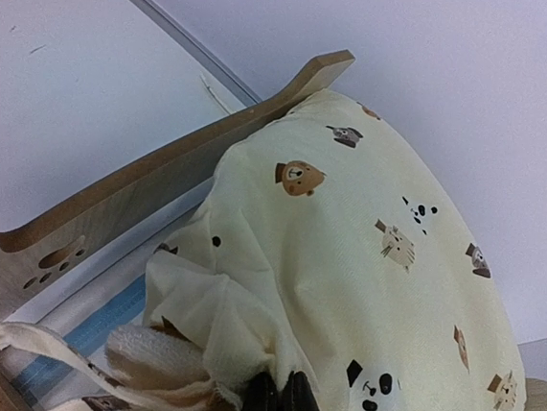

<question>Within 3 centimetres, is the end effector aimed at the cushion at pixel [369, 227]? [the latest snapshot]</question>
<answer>Nope.</answer>
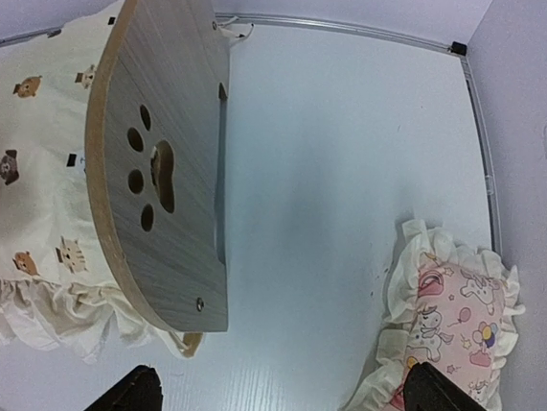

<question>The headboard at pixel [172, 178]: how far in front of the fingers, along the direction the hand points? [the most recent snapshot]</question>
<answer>~16.5 centimetres.</answer>
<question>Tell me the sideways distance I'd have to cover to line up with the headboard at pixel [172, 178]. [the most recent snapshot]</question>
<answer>Left: 8.2 centimetres.</answer>
